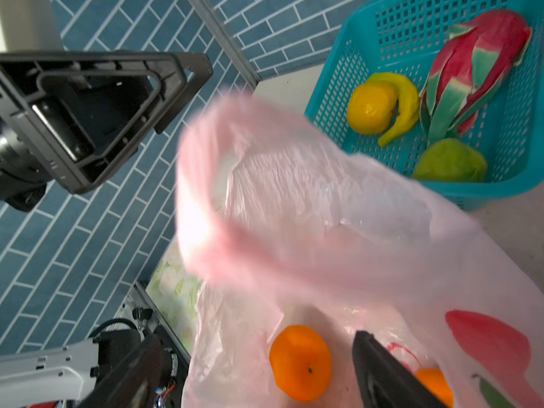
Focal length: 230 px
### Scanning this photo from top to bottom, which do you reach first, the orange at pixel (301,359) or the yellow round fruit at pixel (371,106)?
the yellow round fruit

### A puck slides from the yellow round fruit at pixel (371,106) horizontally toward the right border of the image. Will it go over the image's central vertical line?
no

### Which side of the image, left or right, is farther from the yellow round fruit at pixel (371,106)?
left

